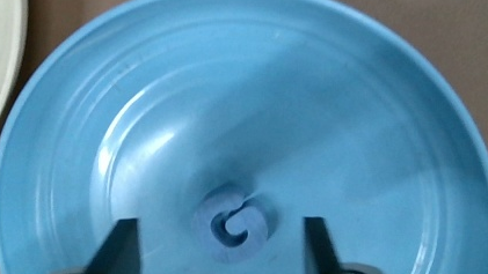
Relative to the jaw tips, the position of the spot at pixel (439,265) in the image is lower.
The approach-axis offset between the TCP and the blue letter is 0.019 m.
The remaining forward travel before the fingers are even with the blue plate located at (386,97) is 0.013 m.
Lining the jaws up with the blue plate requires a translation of 0.063 m right and 0.050 m up.
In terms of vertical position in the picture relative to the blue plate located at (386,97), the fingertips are further down.
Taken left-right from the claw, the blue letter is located 0.005 m right.
